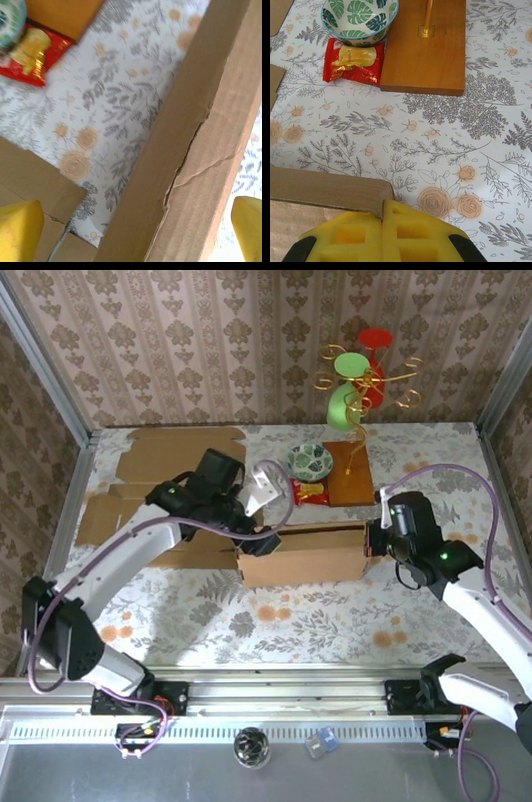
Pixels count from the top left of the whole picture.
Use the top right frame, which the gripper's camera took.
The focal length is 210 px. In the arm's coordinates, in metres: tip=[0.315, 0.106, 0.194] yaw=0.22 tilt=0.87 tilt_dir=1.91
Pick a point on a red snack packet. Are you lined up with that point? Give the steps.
Red snack packet: at (353, 60)
Going straight down, the gripper lands at: (402, 220)
Gap right in the picture ≈ -0.060 m
Gap up in the picture ≈ 0.230 m
Picture right, in the arm's axes = (cos(yaw), sin(yaw)) = (cos(0.22), sin(0.22)) = (0.976, 0.218)
Picture up, in the arm's axes = (-sin(yaw), cos(yaw)) = (-0.218, 0.976)
Move = gap right × picture right + gap up × picture up = -0.060 × (0.976, 0.218) + 0.230 × (-0.218, 0.976) = (-0.109, 0.211) m
Target = tip + move = (0.315, 0.106) + (-0.109, 0.211) = (0.206, 0.317) m
Distance to move = √((-0.109)² + 0.211²) = 0.237 m
Lined up (within 0.02 m)? 0.237 ≥ 0.02, so no
